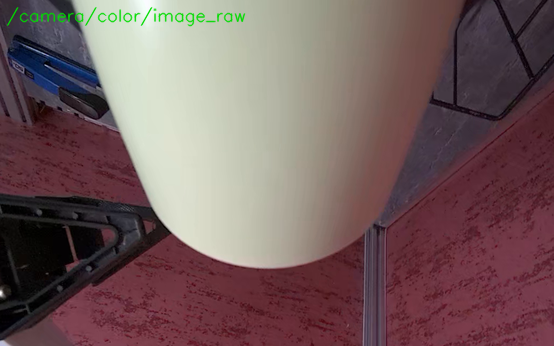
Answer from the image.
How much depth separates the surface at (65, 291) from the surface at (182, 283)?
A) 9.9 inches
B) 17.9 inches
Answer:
B)
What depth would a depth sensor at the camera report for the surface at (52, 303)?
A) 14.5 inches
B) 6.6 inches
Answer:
B)
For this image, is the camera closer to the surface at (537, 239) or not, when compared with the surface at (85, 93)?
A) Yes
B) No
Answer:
A)
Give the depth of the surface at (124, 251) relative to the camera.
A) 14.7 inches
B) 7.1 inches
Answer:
B)
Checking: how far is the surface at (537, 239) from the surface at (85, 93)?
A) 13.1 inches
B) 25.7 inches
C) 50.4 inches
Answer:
B)
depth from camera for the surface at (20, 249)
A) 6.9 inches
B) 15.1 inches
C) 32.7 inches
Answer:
A)
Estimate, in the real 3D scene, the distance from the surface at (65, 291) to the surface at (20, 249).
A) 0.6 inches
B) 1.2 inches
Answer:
B)
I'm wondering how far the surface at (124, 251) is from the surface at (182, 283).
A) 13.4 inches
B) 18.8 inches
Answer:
B)
